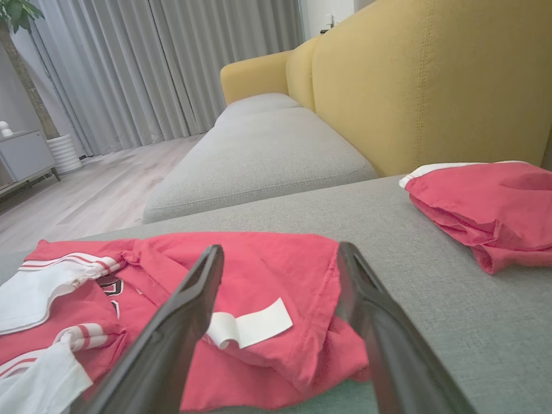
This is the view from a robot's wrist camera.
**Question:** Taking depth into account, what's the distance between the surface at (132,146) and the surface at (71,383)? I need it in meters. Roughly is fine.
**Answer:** Approximately 3.96 m.

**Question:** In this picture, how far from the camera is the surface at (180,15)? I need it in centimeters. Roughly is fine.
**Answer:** I'd say 312 cm.

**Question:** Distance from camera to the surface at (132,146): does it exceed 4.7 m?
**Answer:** no

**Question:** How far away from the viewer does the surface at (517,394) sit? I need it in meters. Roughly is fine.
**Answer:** The surface at (517,394) sits about 0.14 m away.

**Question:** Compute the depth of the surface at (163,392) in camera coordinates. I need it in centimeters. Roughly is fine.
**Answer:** Somewhere near 6 cm.

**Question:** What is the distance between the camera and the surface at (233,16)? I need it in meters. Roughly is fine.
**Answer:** Depth: 3.15 m.

